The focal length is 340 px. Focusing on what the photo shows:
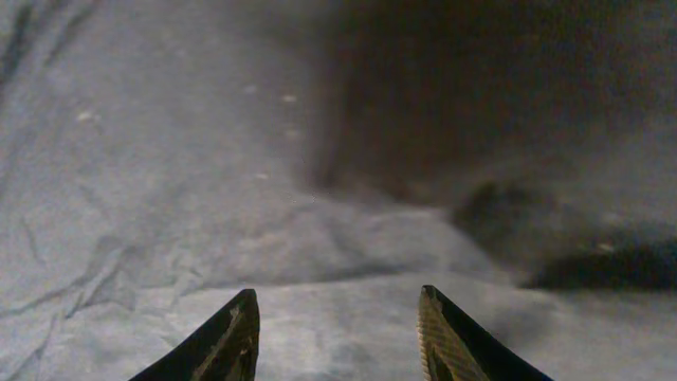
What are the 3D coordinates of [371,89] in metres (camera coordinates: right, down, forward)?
(0.012, -0.032, 0.111)

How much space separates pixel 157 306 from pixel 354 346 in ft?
0.334

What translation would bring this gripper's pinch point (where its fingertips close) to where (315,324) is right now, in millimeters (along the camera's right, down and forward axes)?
(-9, 25, 57)

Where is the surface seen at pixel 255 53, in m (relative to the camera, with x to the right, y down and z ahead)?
(-0.027, -0.046, 0.116)

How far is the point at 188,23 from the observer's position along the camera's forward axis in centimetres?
11.5

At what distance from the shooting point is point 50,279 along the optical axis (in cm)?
17.9

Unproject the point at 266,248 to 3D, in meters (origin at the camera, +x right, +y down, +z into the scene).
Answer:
(-0.029, 0.025, 0.145)

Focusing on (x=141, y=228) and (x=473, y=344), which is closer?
(x=473, y=344)

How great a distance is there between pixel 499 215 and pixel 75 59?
0.159 metres

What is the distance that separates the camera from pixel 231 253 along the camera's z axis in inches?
5.92

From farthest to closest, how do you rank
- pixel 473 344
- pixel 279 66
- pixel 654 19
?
pixel 279 66, pixel 654 19, pixel 473 344

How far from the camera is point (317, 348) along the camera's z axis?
157 millimetres

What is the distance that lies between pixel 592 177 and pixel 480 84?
4.3cm

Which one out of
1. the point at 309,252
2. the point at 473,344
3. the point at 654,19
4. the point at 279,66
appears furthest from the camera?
the point at 309,252

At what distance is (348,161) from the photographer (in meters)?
0.122

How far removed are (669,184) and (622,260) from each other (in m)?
0.025

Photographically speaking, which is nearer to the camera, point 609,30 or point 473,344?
point 473,344

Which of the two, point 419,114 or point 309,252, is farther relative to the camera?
point 309,252

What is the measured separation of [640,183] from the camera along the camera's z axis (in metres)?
0.096

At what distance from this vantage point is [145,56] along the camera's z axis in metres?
0.121

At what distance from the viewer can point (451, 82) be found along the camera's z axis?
0.340 ft

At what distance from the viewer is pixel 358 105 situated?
0.374 ft

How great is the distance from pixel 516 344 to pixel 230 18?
0.152 meters

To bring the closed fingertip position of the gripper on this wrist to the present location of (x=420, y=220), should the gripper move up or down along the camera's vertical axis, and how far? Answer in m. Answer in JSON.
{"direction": "up", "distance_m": 0.024}

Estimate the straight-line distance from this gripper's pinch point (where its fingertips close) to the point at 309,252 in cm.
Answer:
4.7

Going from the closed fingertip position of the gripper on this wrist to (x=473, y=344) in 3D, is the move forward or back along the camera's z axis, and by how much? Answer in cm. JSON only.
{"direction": "back", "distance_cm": 3.2}
